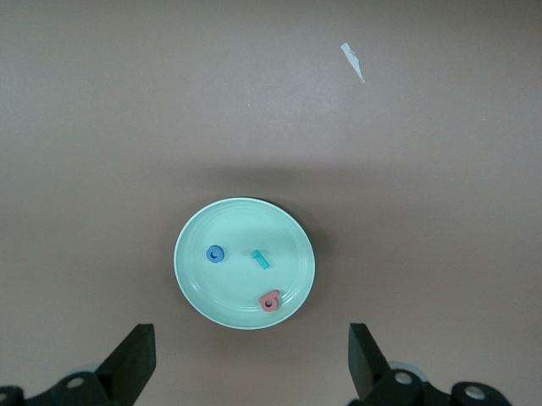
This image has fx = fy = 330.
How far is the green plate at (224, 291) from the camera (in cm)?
46.9
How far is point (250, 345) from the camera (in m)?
0.517
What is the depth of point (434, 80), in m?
0.413
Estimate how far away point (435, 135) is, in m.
0.428
